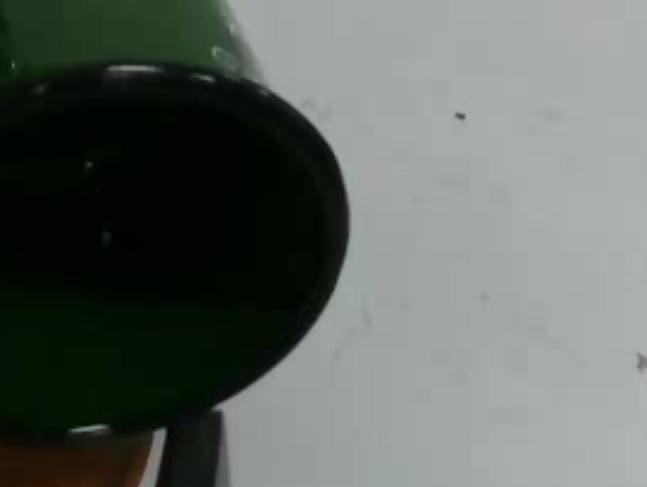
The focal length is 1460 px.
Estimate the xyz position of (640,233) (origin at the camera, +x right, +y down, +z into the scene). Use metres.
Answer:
(0.095, -0.003, 0.442)

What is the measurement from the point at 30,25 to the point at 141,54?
21 mm

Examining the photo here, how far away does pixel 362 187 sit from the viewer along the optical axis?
0.433 meters

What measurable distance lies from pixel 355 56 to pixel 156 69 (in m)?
0.233

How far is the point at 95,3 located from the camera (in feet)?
0.855

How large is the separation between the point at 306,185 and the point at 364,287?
13.9 centimetres

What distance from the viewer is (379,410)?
378 millimetres

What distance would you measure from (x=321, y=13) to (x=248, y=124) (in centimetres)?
22.9

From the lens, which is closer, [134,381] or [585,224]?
[134,381]

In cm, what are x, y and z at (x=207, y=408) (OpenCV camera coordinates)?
(-2.5, 3.5, 30.9)

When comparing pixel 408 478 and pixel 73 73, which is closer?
pixel 73 73

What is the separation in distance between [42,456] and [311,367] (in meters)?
0.077

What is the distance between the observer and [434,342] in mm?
398

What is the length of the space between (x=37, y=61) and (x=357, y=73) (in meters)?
0.234

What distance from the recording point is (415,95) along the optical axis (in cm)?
46.5

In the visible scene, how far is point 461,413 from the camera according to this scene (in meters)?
0.383

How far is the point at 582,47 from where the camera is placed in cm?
49.8

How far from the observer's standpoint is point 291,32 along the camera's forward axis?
18.69 inches

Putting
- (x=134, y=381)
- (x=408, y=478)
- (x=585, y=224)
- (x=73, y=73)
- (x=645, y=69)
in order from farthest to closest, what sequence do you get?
1. (x=645, y=69)
2. (x=585, y=224)
3. (x=408, y=478)
4. (x=134, y=381)
5. (x=73, y=73)

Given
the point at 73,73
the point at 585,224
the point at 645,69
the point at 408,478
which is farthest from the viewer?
the point at 645,69

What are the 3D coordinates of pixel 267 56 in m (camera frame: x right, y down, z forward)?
(-0.018, -0.059, 0.464)

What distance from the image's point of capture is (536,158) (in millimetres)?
456

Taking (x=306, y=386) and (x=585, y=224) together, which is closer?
(x=306, y=386)
